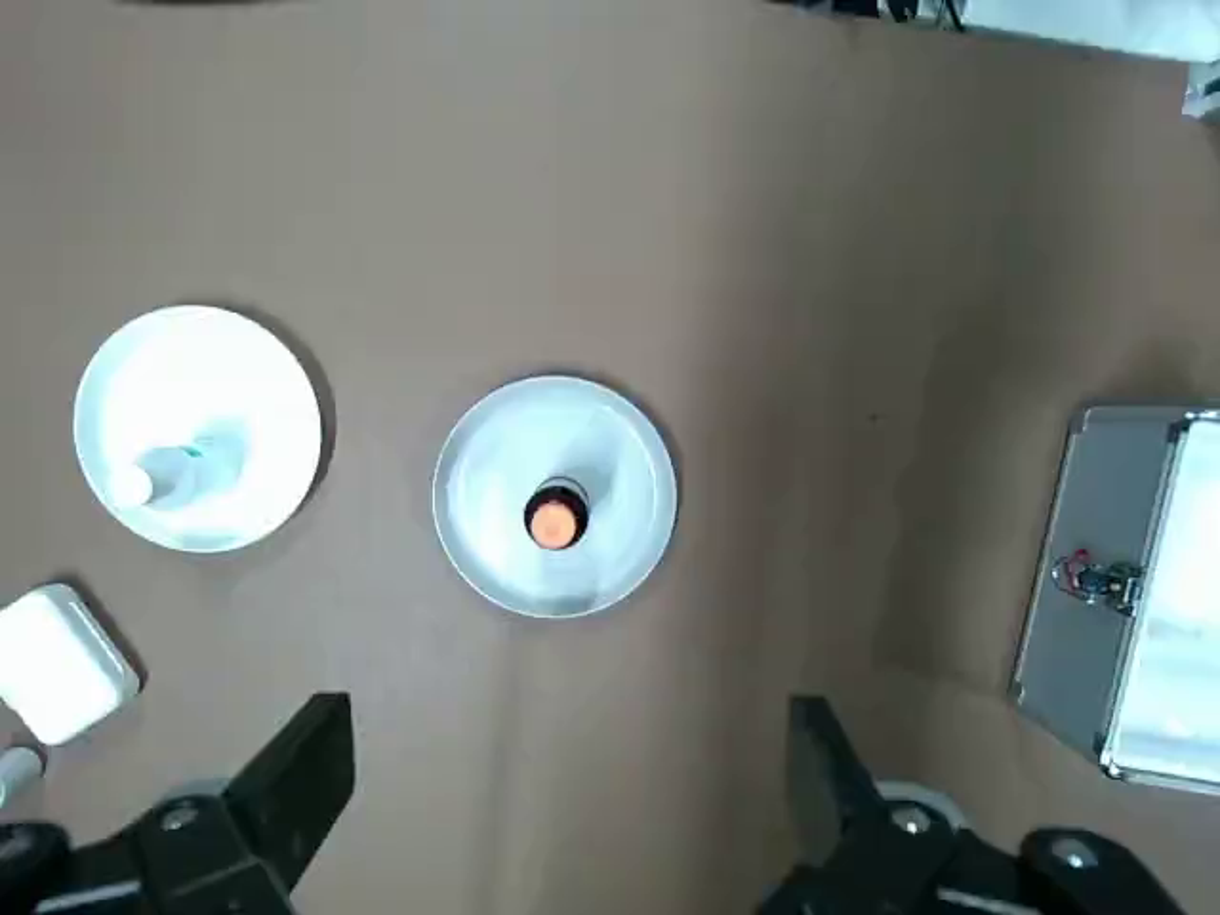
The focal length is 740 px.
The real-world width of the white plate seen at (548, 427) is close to 7 in.
